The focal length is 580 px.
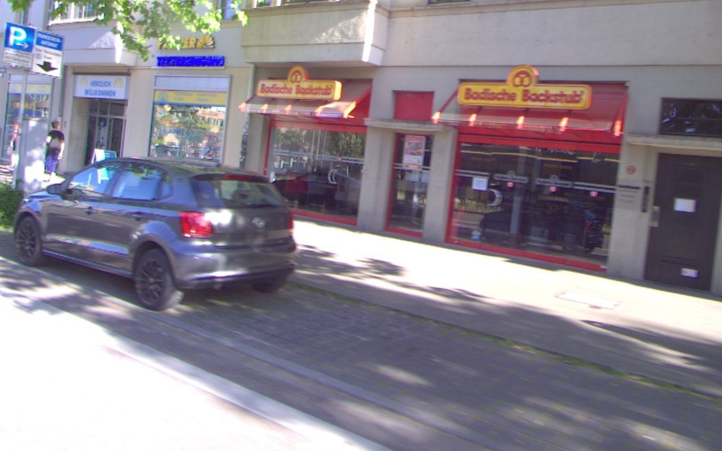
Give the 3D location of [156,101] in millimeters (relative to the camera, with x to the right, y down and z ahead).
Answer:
(-6186, -3644, 18473)

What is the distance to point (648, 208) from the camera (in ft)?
31.7

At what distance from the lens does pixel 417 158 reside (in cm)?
1294

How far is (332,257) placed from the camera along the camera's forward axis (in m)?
9.88

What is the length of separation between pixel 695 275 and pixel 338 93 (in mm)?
8145

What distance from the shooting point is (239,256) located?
19.8ft

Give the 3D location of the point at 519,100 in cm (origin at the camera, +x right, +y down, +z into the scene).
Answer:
(291, -220, 1034)

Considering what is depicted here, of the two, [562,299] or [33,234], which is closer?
[33,234]

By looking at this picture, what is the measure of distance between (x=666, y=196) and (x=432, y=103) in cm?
520

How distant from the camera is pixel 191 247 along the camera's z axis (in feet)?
19.1

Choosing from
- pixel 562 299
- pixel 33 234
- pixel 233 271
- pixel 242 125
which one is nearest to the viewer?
pixel 233 271

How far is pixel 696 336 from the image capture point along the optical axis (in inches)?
259

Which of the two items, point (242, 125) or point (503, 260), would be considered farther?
point (242, 125)

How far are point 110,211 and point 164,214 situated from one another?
0.84 m

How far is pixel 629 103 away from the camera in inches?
384

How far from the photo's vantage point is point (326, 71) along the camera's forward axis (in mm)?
14240

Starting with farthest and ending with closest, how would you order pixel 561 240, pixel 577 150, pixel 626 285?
pixel 561 240
pixel 577 150
pixel 626 285

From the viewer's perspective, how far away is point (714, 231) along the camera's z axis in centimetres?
921

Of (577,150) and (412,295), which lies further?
(577,150)

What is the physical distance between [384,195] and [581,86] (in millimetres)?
5211

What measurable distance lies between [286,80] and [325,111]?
2.11 m

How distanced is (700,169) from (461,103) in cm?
444

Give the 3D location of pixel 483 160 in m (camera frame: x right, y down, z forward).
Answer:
(4.19, -2.15, 19.50)
